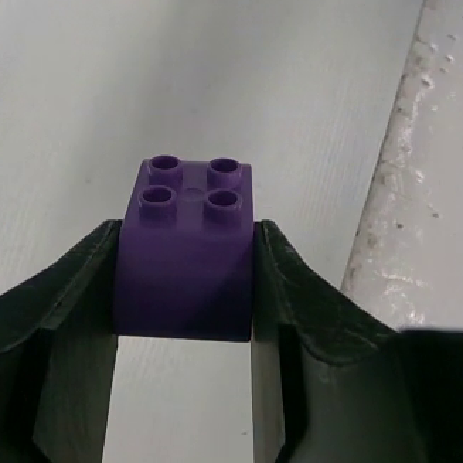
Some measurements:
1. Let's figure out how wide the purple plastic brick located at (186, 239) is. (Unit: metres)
It's about 0.030 meters across.
